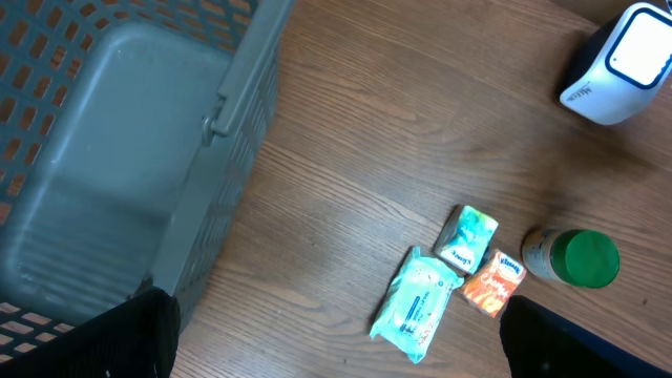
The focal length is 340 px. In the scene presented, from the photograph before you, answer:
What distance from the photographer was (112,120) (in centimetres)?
41.7

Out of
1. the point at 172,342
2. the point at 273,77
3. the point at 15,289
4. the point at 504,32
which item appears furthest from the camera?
the point at 504,32

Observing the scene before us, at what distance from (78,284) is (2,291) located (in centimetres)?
7.4

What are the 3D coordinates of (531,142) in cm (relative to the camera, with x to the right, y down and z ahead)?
(27.3, -6.8, 47.8)

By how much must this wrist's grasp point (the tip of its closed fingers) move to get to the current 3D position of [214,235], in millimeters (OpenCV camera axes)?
(-125, 13, 252)

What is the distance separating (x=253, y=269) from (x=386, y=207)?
19.0cm

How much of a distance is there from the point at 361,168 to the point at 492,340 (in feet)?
0.942

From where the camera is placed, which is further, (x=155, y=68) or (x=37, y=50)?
(x=155, y=68)

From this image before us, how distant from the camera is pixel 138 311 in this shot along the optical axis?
8.1 cm

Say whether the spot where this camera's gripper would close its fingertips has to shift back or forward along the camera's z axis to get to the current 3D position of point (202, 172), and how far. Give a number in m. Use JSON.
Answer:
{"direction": "forward", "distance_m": 0.092}

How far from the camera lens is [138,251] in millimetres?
406

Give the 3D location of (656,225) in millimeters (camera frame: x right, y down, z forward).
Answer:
(454, 50, 481)

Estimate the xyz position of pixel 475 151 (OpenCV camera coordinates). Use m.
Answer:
(0.189, -0.053, 0.471)

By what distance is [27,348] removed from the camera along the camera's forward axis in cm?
31.9

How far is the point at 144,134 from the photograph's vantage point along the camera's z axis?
41.9 centimetres

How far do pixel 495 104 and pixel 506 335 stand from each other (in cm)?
45.3

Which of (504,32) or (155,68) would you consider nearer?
(155,68)

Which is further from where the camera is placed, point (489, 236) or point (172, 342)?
point (489, 236)

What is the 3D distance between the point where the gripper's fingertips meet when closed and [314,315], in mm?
363

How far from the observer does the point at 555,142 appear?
481 mm

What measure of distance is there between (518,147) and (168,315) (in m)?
0.494

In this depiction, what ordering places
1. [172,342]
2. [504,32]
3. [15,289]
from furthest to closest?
1. [504,32]
2. [15,289]
3. [172,342]

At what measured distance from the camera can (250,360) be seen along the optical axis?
1.392ft

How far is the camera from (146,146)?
418 mm

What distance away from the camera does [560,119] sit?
1.591 feet

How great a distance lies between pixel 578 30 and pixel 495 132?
0.685 ft

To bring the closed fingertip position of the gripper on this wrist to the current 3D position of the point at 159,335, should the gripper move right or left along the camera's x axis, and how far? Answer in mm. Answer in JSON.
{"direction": "left", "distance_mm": 47}
